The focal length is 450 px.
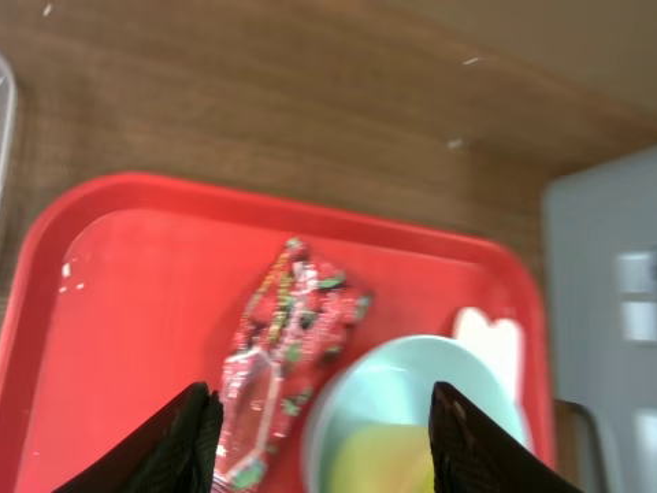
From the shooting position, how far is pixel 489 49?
36.6 centimetres

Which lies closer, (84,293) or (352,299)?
(84,293)

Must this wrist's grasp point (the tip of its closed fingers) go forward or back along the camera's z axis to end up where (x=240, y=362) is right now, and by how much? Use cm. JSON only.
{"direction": "forward", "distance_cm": 12.8}

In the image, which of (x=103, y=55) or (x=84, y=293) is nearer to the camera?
(x=84, y=293)

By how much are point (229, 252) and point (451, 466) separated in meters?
0.182

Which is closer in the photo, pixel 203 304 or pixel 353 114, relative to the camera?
pixel 203 304

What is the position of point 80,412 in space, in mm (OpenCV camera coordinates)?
(-112, 75, 198)

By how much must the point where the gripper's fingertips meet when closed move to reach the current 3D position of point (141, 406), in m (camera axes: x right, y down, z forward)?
(-0.087, 0.041, 0.113)

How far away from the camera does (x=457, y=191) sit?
0.318m

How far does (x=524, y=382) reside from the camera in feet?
0.953

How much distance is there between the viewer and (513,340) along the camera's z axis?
0.959 ft

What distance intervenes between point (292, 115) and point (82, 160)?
12.3 cm

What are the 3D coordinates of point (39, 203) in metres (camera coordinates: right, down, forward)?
(-0.140, -0.021, 0.212)

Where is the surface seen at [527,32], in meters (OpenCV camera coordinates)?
(0.157, -0.169, 0.348)

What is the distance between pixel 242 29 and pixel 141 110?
0.088 m

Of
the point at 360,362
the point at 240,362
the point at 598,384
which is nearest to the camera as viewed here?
the point at 360,362

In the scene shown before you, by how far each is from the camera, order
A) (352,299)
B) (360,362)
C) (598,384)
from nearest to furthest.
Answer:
1. (360,362)
2. (352,299)
3. (598,384)

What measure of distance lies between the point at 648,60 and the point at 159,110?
1.286 ft

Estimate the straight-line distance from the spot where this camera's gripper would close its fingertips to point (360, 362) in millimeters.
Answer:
105

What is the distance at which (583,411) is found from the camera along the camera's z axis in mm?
294

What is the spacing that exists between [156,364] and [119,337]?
22mm

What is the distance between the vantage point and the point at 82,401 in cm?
19.9

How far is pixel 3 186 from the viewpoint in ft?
0.680

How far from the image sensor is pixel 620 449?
26.4 centimetres

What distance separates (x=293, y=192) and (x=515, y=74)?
23.5cm

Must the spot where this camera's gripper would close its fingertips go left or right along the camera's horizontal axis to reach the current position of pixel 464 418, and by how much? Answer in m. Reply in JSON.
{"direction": "right", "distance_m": 0.024}

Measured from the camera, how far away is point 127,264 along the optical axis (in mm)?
220
